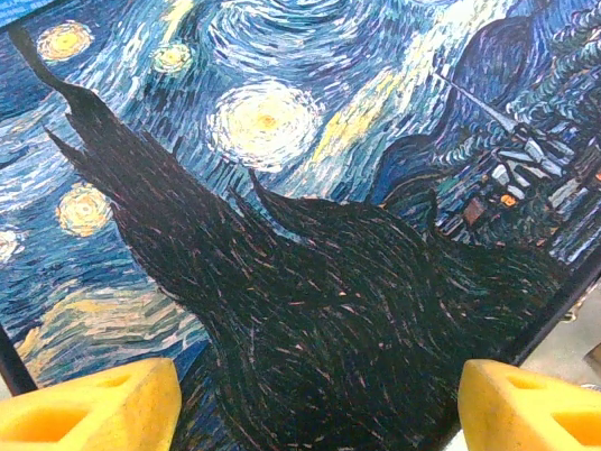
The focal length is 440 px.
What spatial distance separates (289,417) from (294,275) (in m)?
0.033

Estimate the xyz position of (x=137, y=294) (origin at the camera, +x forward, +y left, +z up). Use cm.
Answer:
(11.0, 4.0, -1.7)

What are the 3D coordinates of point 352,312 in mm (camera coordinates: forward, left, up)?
(106, -13, -21)

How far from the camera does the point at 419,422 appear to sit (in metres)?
0.097

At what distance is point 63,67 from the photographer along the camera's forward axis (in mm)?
138

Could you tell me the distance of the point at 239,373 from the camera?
102 mm

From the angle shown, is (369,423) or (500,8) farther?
(500,8)

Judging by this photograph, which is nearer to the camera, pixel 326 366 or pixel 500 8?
pixel 326 366

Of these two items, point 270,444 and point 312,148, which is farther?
point 312,148

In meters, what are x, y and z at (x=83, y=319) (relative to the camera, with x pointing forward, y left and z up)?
(0.108, 0.053, -0.023)

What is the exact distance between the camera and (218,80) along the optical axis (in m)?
0.134

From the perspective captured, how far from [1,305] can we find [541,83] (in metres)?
0.161

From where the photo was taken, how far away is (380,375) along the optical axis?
100 millimetres

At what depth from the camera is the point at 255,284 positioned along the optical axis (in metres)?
0.110

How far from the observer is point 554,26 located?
0.453 ft

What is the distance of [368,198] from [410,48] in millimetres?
54

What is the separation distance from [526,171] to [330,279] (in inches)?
2.47

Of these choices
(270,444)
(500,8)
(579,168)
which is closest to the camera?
(270,444)

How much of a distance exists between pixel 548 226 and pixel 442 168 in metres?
0.031

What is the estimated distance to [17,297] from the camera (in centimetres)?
11.1

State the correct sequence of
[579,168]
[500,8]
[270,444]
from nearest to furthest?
[270,444], [579,168], [500,8]

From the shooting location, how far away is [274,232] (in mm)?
115

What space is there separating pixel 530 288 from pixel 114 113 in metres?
0.124
